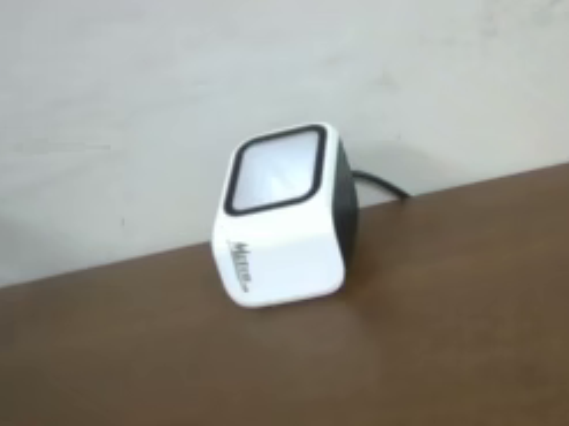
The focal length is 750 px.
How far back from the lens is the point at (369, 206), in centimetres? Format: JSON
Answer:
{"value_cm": 64.1}
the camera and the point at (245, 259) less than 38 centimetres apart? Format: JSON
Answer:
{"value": false}
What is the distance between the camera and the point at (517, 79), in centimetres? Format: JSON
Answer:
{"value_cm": 57.4}
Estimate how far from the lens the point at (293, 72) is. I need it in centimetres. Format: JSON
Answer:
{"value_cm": 61.3}
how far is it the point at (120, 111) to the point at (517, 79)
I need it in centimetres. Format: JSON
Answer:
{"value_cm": 32.7}
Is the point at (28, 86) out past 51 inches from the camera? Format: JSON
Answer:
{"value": false}
